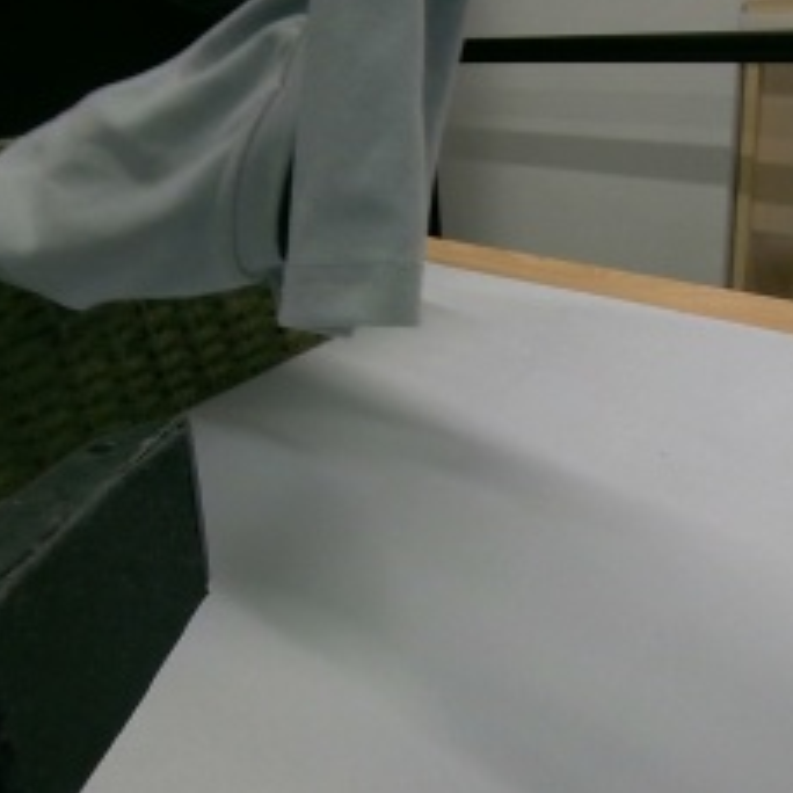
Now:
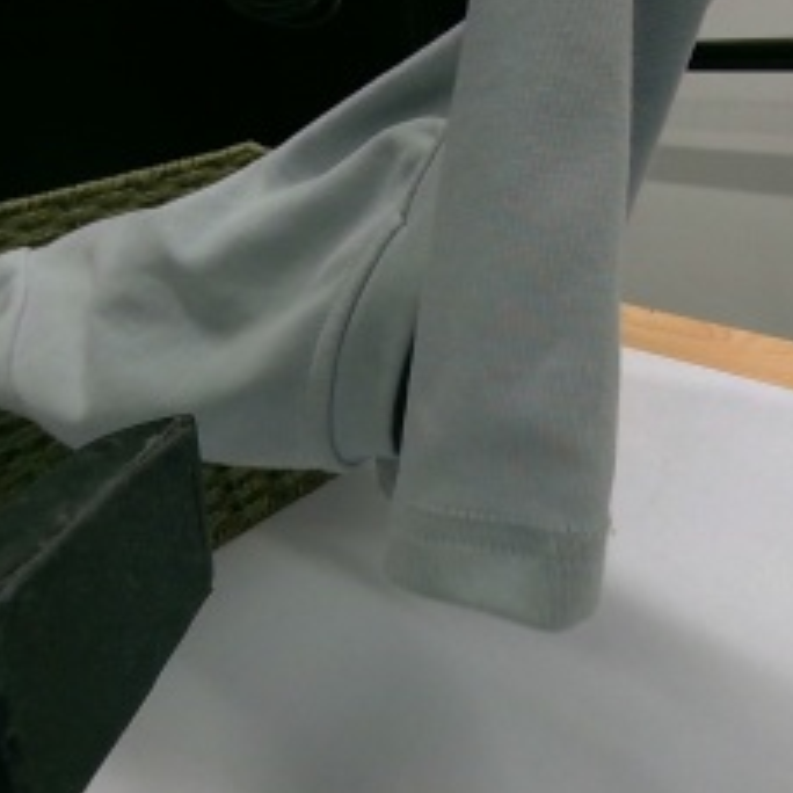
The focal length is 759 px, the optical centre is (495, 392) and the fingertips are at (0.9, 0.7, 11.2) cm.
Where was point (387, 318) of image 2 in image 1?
[272, 153]
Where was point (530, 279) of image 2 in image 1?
[360, 101]
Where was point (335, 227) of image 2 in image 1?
[233, 98]
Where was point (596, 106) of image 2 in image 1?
out of view
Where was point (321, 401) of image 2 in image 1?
[227, 222]
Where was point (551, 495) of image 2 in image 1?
[378, 240]
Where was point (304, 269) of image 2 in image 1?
[210, 130]
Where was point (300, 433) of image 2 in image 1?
[213, 251]
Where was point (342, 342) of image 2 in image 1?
[240, 175]
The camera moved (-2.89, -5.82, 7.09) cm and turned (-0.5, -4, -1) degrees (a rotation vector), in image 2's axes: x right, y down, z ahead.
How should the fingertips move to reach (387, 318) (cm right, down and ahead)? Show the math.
Match in image 1: (272, 153)
Lens distortion: small
Corrected for the turn = (272, 153) rotated by (0.5, 4, 1) degrees = (332, 147)
Disparity in y = 147 - 318 = -171 px
Pixels from centre = 147 - 392 = -245 px
Depth = (focal length * move down - pixels from centre * move ahead) / disparity = (759 * (-5.82) - (-245) * 7.09) / (-171) = (-4417.38 - (-1737.05)) / (-171) = -2680.33 / (-171) = 15.7 cm
Right of the camera = (x - centre x) * depth / focal length = (387 - 495) * 15.7 / 759 = -2.2 cm
Down from the camera = (y - centre y) * depth / focal length = (318 - 392) * 15.7 / 759 = -1.5 cm
Offset = (right, down, depth) - fingertips = (-2.2, -1.5, 15.7) - (0.9, 0.7, 11.2) = (-3.1, -2.2, 4.5) cm
If I closed now, would that point be between the fingertips? no
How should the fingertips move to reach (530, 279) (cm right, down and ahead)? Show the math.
Match in image 1: (360, 101)
Lens distortion: small
Corrected for the turn = (360, 101) rotated by (0.5, 4, 1) degrees = (419, 94)
Disparity in y = 94 - 279 = -185 px
Pixels from centre = 94 - 392 = -298 px
Depth = (focal length * move down - pixels from centre * move ahead) / disparity = (759 * (-5.82) - (-298) * 7.09) / (-185) = (-4417.38 - (-2112.82)) / (-185) = -2304.56 / (-185) = 12.5 cm
Right of the camera = (x - centre x) * depth / focal length = (530 - 495) * 12.5 / 759 = 0.6 cm
Down from the camera = (y - centre y) * depth / focal length = (279 - 392) * 12.5 / 759 = -1.9 cm
Offset = (right, down, depth) - fingertips = (0.6, -1.9, 12.5) - (0.9, 0.7, 11.2) = (-0.3, -2.6, 1.3) cm
If I closed now, would that point be between the fingertips? no
